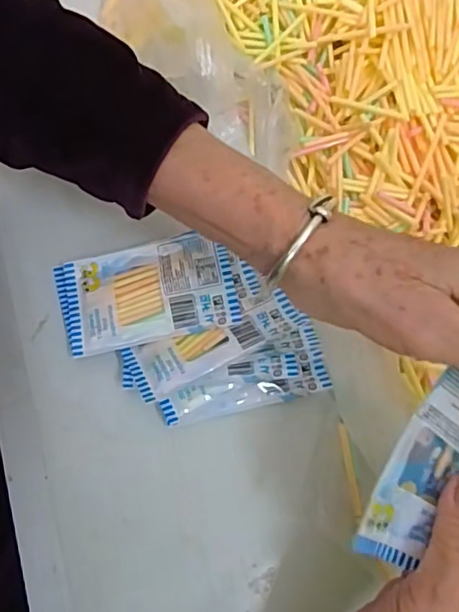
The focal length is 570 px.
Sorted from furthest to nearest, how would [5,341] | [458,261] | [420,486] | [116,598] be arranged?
[5,341]
[116,598]
[420,486]
[458,261]

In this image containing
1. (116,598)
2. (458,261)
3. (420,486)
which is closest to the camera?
(458,261)

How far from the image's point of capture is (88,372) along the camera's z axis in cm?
35.6

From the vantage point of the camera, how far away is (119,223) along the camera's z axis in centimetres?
38.9

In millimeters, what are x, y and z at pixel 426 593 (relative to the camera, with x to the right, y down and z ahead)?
(78, 117, 249)

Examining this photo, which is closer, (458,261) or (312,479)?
(458,261)

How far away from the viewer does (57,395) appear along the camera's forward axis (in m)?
0.35

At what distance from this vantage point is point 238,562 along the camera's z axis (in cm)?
33.6

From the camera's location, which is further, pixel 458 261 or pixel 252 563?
pixel 252 563

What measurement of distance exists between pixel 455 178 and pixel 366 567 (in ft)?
0.81

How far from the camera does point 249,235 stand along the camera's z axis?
0.850 feet

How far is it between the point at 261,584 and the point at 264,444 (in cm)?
7.8

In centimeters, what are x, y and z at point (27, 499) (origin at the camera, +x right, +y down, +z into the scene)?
(-12.3, 11.7, 33.1)

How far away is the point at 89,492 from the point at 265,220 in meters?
0.20

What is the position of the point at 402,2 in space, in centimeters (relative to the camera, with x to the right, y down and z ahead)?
(11.1, -20.2, 39.9)

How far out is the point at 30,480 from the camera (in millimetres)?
333

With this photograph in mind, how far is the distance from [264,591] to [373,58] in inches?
13.66

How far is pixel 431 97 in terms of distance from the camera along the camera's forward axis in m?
0.39

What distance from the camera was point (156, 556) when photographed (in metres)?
0.33

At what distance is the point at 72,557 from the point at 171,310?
156mm

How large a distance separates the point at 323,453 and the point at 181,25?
10.62 inches

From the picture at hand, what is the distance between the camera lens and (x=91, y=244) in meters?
0.38

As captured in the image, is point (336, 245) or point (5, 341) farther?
point (5, 341)
